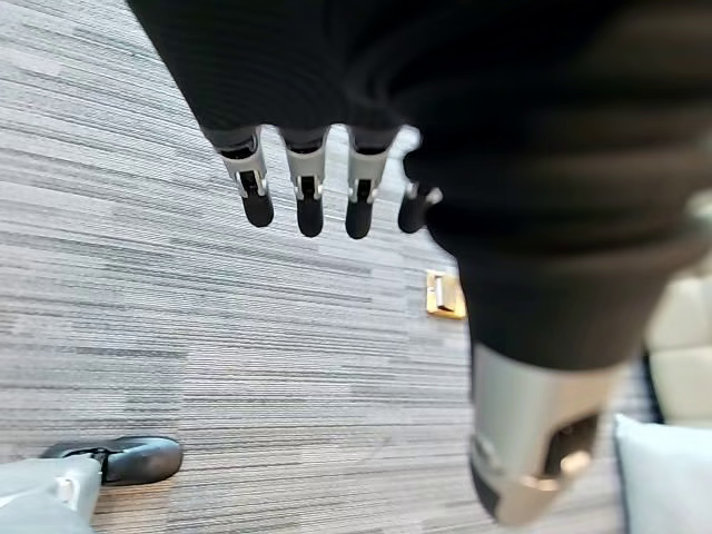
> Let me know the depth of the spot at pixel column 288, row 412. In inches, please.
23.8
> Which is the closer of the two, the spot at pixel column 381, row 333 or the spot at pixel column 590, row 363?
spot at pixel column 590, row 363
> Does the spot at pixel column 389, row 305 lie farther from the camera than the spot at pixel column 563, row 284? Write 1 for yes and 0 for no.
1
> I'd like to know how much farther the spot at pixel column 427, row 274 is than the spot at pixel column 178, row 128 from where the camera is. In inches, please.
5.6
